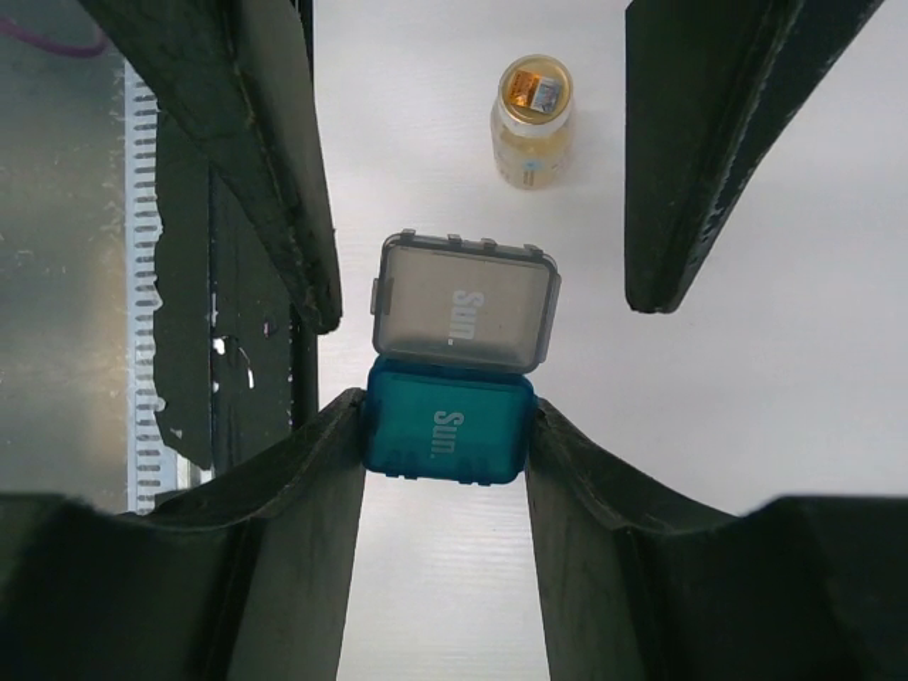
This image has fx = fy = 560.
**Please tell me the depth of the vial at <534, 102> as seen from the camera. (in centimeters)**
28.8

**Give me the width of the vial at <534, 102>, please. (in centimeters)**
4.4

